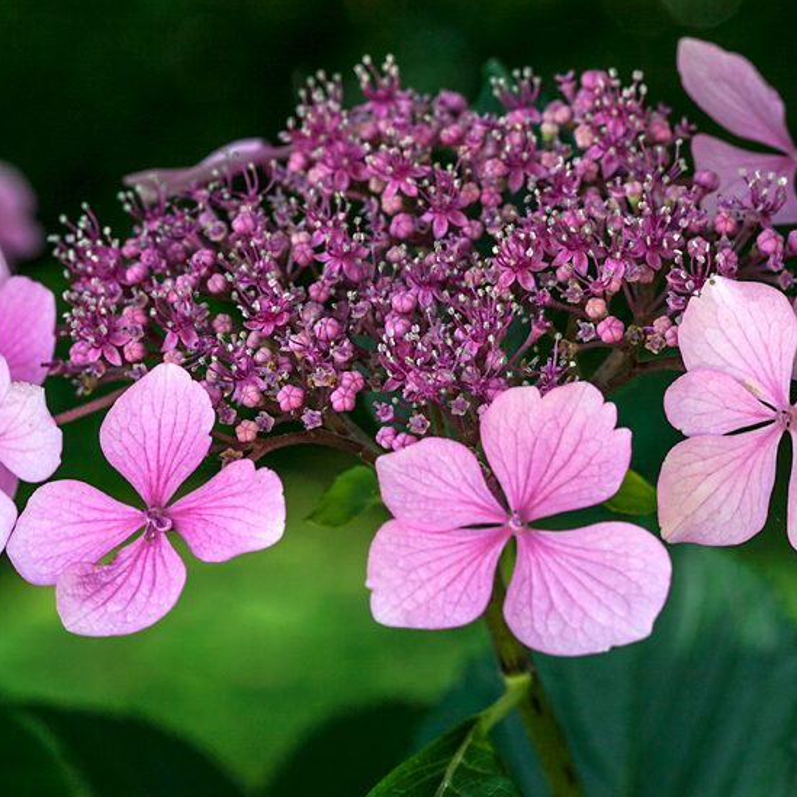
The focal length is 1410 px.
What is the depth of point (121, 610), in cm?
15.1
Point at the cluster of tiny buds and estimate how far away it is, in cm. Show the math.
Location: (411, 256)
Edges: (68, 314), (783, 198)
Span in the image = √((783 - 68)² + (314 - 198)²) = 724 px
Real span ≈ 8.7 cm
Distance from the camera = focal length × real span / span in the image = 1410 × 8.7 / 724 = 16.9 cm
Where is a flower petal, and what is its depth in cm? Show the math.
Location: (587, 588)
Edges: (504, 610), (671, 565)
Span in the image = √((671 - 504)² + (610 - 565)²) = 173 px
Real span ≈ 1.8 cm
Distance from the camera = focal length × real span / span in the image = 1410 × 1.8 / 173 = 14.7 cm
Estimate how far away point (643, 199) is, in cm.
16.7
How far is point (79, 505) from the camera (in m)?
0.15
